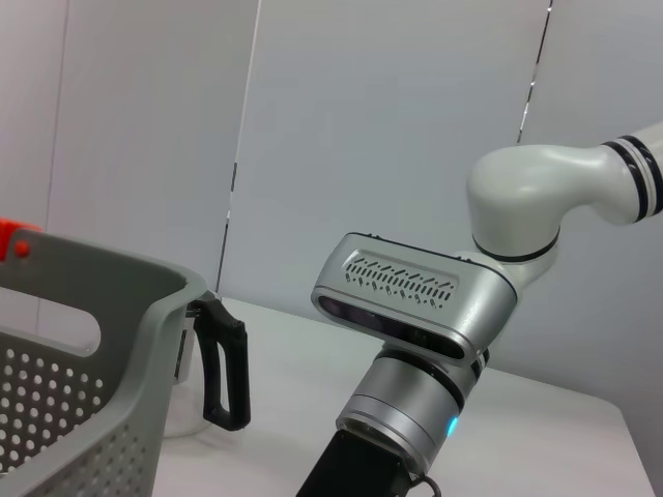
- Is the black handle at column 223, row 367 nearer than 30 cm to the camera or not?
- no
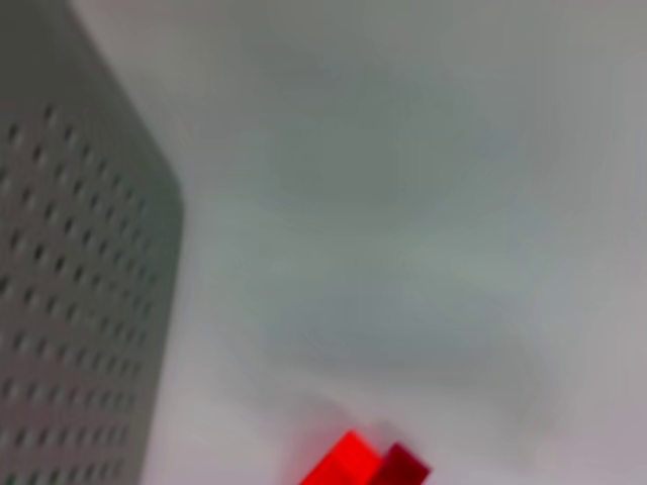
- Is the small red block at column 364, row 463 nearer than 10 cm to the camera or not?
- no
